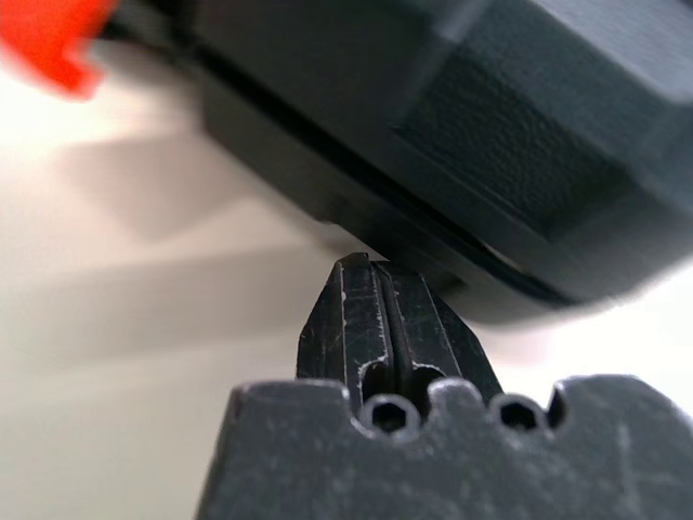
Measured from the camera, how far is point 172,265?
93 millimetres

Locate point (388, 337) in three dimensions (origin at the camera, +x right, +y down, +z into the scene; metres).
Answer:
(0.007, 0.012, 0.064)

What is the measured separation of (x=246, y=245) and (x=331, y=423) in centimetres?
5.5

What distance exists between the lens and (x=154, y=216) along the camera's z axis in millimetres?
96

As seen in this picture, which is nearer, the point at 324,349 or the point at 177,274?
the point at 324,349

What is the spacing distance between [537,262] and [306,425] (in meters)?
0.045

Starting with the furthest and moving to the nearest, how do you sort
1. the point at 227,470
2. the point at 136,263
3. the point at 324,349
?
the point at 136,263
the point at 324,349
the point at 227,470

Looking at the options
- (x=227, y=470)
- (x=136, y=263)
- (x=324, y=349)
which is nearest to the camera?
(x=227, y=470)

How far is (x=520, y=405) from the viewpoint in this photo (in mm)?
53

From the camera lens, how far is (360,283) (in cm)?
7.0

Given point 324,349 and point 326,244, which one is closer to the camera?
point 324,349

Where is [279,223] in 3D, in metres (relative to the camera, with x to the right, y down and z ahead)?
(-0.014, -0.007, 0.098)

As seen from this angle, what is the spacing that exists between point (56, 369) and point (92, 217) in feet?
0.107

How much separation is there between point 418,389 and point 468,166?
33 millimetres

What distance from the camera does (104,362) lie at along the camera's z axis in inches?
3.27

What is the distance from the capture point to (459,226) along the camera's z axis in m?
0.073

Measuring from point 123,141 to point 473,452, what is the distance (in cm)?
9.6

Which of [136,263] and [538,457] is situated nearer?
[538,457]

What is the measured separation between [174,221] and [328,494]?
0.238 feet

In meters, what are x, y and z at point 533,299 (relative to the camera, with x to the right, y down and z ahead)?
(0.033, 0.008, 0.073)

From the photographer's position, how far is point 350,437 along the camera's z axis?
0.155 ft

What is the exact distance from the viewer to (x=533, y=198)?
6.1cm

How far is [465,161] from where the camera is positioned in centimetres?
6.2
